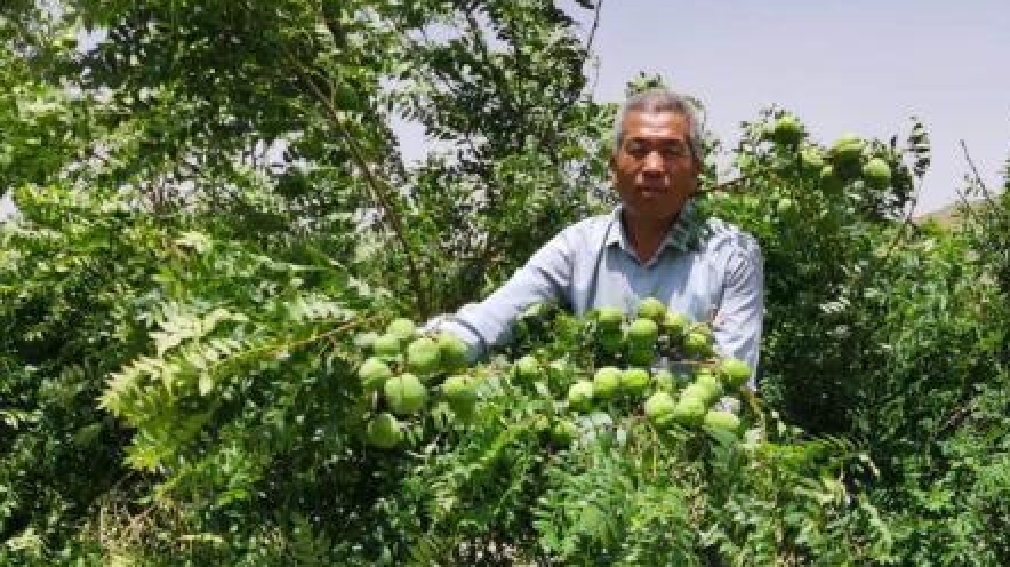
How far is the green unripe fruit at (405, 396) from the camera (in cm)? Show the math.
Edge pixels: (383, 393), (427, 393)
Actual size: about 8.3 cm
Size in the image = 427 - 383 = 44 px
Focal length: about 1080 px
Distance = focal length * actual size / size in the image = 1080 * 8.3 / 44 = 203.7 cm
